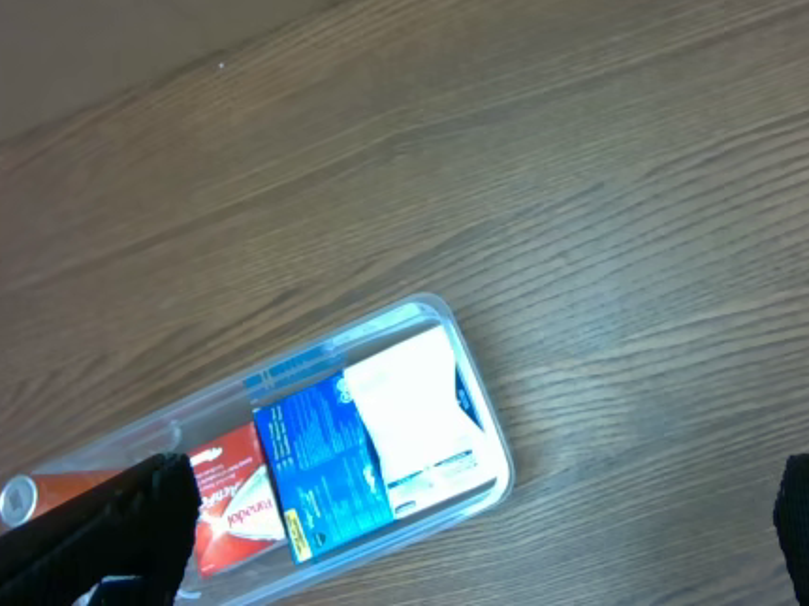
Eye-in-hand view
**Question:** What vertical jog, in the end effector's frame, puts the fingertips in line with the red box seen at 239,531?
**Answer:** 11.1 in down

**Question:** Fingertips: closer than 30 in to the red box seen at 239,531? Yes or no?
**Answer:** yes

